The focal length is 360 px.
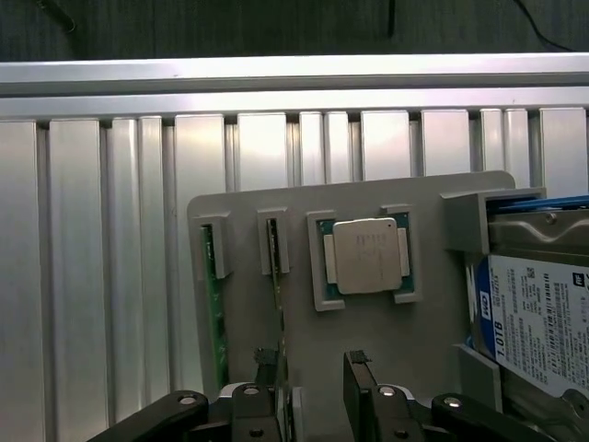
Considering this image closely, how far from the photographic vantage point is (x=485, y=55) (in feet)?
0.78

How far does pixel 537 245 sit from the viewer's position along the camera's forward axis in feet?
0.52

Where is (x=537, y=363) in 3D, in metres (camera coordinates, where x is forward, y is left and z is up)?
(0.164, -0.111, -0.063)

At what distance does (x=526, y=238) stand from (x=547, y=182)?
101mm

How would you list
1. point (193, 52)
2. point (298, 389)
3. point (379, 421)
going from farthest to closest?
point (193, 52) → point (298, 389) → point (379, 421)

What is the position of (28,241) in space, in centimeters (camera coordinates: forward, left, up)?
(22.6, 16.7, -1.0)

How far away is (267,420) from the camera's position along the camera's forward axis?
0.08m

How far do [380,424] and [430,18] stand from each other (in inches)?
51.39

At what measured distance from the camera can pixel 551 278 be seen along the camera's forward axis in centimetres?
15.0

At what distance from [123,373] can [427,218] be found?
0.22m

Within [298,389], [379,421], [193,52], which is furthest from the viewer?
[193,52]

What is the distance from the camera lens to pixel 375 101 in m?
0.23

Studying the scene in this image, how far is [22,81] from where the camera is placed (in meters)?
0.23

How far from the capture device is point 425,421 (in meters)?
0.09

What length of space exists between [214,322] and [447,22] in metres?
1.26

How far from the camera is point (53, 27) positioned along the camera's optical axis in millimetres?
1056

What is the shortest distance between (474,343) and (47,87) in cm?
31.2

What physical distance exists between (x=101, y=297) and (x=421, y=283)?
202mm

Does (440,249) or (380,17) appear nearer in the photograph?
(440,249)

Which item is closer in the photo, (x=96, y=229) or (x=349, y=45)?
(x=96, y=229)

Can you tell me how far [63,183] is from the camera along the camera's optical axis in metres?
0.23

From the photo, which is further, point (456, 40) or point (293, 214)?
point (456, 40)

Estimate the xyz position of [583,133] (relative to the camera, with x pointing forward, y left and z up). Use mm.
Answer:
(239, -194, 61)
